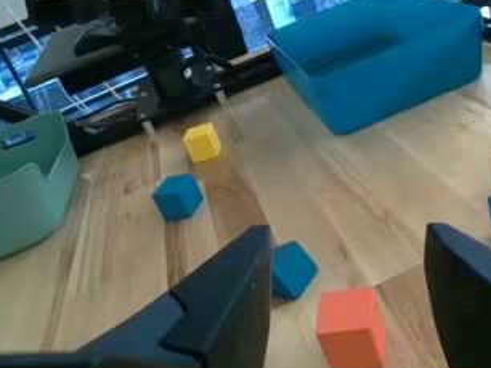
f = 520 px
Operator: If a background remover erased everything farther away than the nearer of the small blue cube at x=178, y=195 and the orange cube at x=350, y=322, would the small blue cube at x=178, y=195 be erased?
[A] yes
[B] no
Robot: A
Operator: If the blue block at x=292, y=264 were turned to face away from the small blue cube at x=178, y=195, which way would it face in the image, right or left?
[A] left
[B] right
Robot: B
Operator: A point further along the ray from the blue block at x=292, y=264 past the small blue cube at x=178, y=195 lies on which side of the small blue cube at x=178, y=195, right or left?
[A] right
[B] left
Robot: B
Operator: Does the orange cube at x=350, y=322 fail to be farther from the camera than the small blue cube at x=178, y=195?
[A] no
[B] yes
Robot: B
